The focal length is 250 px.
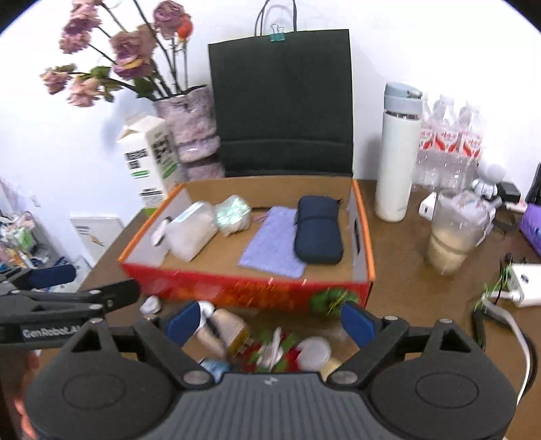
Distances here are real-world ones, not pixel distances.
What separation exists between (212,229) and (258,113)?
22.1 cm

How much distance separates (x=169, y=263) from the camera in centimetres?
39.2

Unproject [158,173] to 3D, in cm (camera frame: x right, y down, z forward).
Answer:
(-20.1, -12.2, 39.7)

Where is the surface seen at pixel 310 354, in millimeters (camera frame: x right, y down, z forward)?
(40, 116, 243)

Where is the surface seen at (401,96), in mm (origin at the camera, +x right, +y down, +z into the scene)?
(183, -208, 279)

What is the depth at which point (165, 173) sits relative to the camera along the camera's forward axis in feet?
1.366

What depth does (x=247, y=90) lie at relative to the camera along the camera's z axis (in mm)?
380

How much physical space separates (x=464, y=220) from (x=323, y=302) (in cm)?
20.9

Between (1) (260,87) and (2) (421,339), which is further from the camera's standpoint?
(1) (260,87)

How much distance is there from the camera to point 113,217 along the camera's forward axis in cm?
85.8

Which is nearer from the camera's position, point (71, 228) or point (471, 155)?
point (471, 155)

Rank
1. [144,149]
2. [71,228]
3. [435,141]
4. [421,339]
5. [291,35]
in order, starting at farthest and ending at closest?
[71,228] → [435,141] → [144,149] → [291,35] → [421,339]

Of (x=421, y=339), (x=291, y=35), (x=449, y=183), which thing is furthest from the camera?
(x=449, y=183)

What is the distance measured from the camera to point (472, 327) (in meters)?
0.241

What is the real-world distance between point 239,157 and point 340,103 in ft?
0.712

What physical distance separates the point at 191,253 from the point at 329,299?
0.748 ft

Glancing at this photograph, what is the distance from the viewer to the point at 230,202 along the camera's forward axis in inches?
16.33

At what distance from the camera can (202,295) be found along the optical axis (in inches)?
12.10

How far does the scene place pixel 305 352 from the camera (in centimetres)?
24.5

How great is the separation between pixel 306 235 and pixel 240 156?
0.725 feet

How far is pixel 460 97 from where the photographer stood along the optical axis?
34.9 centimetres

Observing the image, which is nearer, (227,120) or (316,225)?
(316,225)

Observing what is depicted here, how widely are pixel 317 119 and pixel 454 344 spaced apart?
398 mm
